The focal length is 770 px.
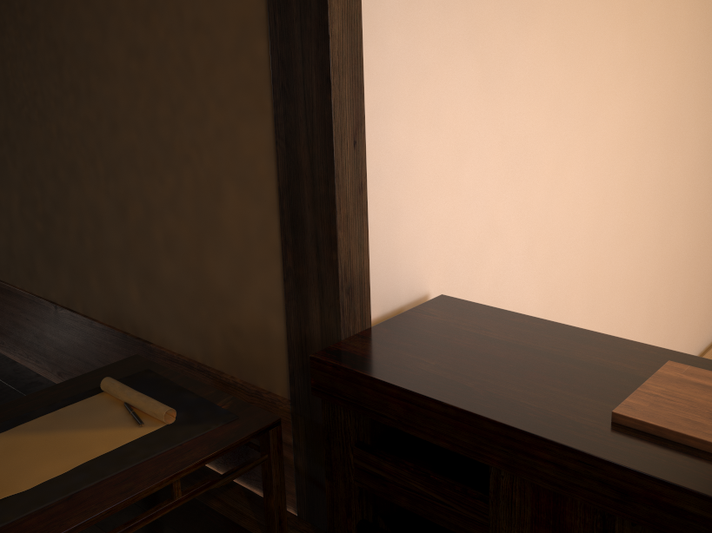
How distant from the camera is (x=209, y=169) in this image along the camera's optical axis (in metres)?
1.95

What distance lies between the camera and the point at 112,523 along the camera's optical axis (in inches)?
79.7

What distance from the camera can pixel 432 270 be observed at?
2031mm

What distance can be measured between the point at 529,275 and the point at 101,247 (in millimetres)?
1343

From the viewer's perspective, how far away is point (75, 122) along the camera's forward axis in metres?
2.34

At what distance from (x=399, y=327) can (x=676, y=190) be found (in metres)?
2.04

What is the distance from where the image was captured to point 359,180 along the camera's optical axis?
5.57 feet

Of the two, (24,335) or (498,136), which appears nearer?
(498,136)

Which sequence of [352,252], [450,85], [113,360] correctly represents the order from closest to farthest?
[352,252] < [450,85] < [113,360]

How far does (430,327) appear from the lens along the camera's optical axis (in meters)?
1.80

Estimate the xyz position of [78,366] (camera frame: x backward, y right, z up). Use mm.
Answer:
(-2682, -953, -344)

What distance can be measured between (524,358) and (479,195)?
2.14 feet

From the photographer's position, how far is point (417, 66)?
6.02ft

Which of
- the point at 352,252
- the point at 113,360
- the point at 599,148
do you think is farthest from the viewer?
the point at 599,148

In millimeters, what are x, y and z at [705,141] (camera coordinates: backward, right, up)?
(-3502, 1608, 573)

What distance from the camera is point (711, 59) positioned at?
3.39 metres

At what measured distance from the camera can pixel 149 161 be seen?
2117mm

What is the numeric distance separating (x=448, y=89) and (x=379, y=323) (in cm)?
62

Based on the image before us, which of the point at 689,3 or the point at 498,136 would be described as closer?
the point at 498,136

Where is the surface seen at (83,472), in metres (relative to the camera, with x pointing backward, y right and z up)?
(-1.62, -0.56, -0.42)

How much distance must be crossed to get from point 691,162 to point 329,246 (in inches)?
92.4

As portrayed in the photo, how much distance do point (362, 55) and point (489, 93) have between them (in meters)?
0.57

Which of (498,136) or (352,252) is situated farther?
(498,136)
